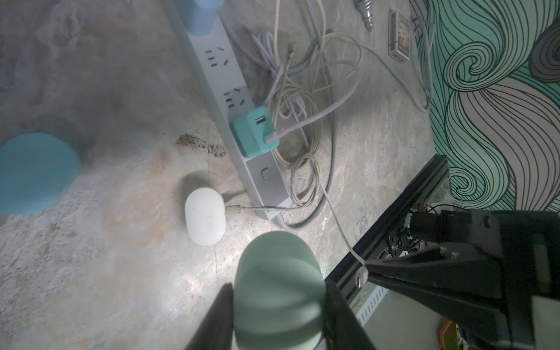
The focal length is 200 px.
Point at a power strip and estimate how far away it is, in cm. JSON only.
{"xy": [208, 51], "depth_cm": 21.0}
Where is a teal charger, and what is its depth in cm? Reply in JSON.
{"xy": [253, 125], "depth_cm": 18.9}
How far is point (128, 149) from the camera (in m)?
0.197
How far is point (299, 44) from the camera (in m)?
0.313
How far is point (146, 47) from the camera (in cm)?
20.6
